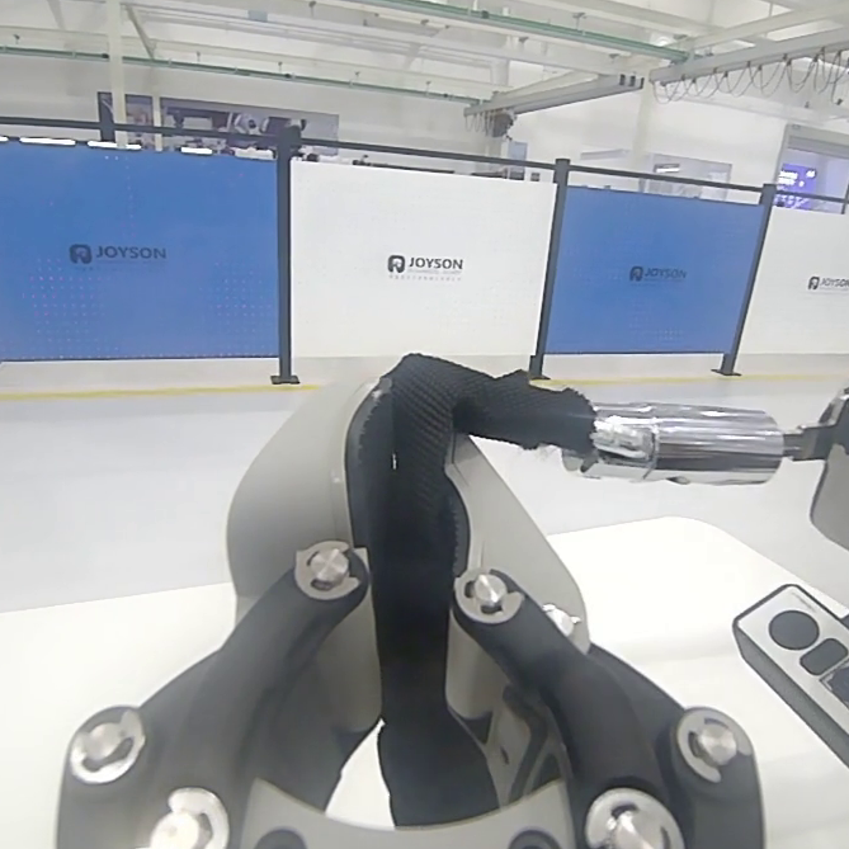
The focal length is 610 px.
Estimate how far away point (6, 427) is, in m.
2.468
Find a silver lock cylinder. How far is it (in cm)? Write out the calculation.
Pixel: (696, 443)
Edges: (681, 481), (686, 405)
Apparent size = sqrt((686 - 681)^2 + (481 - 405)^2) = 76 px
Real size: about 1.8 cm
Depth = focal length * real size / apparent size = 610 * 1.8 / 76 = 14.4 cm
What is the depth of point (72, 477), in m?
2.109
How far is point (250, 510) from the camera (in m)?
0.112
